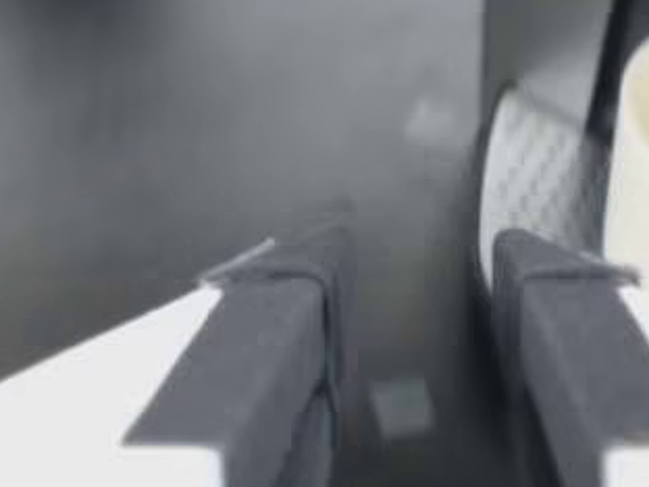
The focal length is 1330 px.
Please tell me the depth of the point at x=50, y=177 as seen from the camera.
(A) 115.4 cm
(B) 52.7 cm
B
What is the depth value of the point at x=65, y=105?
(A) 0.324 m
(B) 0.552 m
B
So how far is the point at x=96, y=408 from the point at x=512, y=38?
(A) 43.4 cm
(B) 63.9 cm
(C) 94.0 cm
A
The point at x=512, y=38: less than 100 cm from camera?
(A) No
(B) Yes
B
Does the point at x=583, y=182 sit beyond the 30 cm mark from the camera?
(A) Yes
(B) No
A
